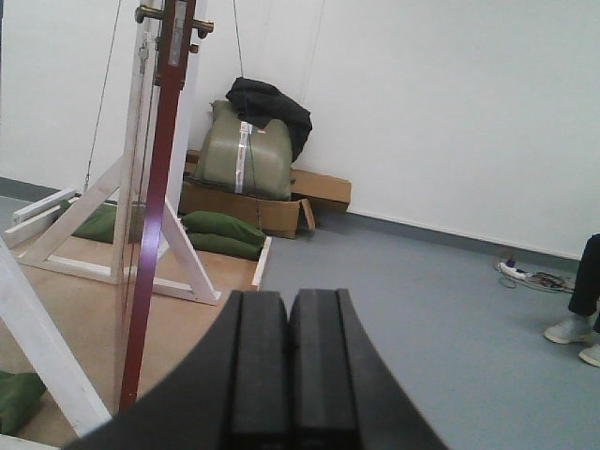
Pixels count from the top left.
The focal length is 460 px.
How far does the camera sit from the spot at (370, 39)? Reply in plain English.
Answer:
It's 3.18 m away.
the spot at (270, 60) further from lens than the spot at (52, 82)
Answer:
Yep.
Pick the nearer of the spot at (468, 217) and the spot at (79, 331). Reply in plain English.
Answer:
The nearer one is the spot at (79, 331).
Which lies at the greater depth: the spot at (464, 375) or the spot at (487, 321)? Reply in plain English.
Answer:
That would be the spot at (487, 321).
